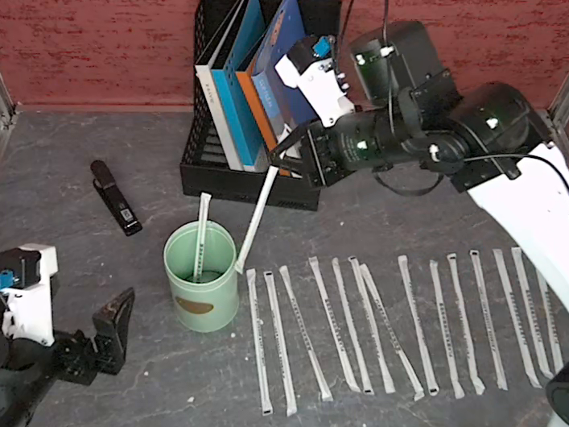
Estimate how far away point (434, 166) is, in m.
0.477
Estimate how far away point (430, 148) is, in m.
0.468
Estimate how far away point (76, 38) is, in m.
1.132
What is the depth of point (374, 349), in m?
0.906
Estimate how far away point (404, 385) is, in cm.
87.3
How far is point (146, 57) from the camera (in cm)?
116.7
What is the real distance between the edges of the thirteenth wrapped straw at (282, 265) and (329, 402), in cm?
23.0
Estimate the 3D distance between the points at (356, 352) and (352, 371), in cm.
3.2
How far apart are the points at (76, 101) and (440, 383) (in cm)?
90.0
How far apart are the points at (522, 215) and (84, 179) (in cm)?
84.9
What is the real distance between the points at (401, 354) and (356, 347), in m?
0.069
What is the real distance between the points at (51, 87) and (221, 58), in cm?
51.6
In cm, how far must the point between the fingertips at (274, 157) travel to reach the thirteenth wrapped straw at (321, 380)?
39.6
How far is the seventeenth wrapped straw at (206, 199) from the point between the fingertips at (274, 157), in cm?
21.5
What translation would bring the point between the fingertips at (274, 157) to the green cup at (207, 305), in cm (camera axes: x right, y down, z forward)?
-9.4, 21.6, 18.9
